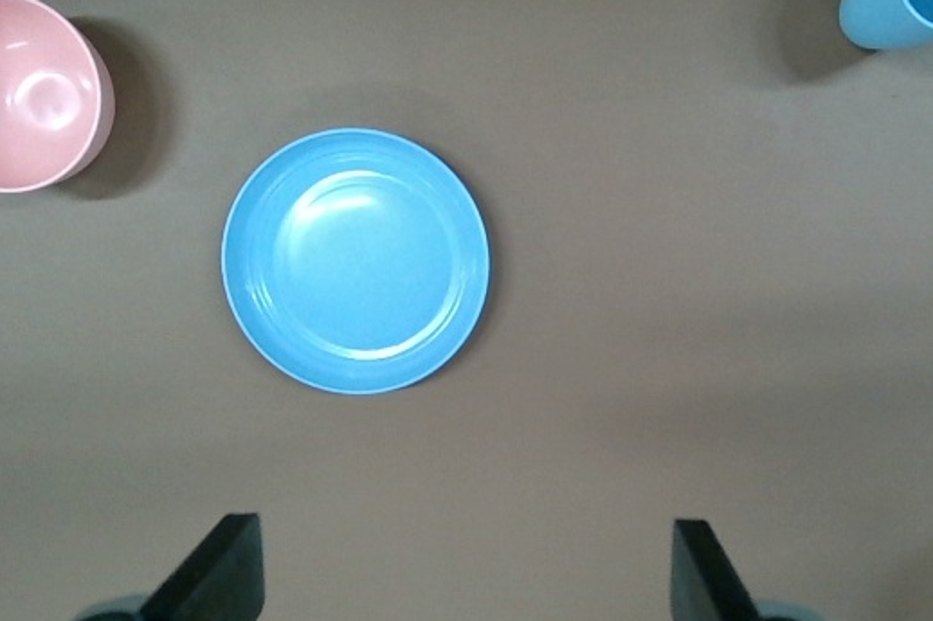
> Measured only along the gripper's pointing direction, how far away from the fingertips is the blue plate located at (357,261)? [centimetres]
Approximately 38.2 cm.
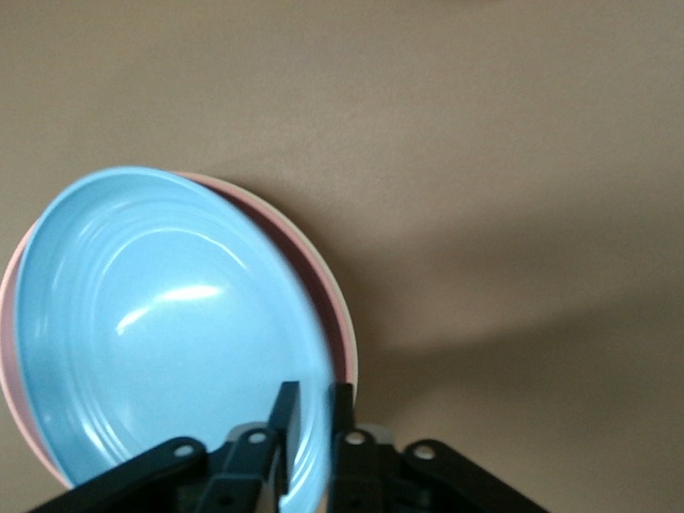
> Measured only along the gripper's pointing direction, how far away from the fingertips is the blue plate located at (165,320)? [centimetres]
Approximately 3.2 cm.
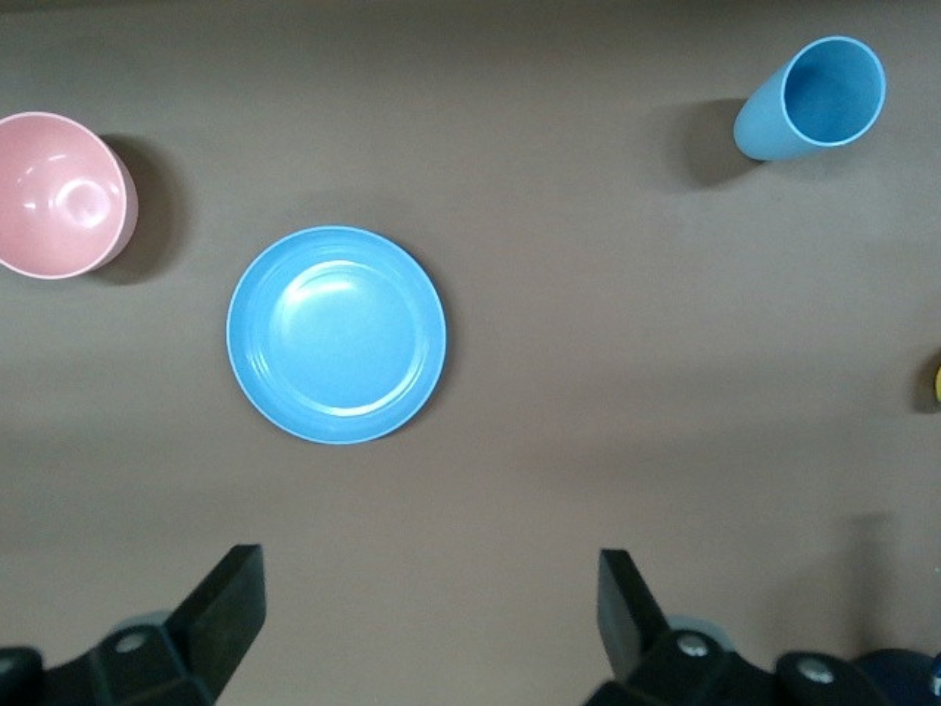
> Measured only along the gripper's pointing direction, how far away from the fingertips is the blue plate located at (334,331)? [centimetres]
Approximately 38.0 cm.
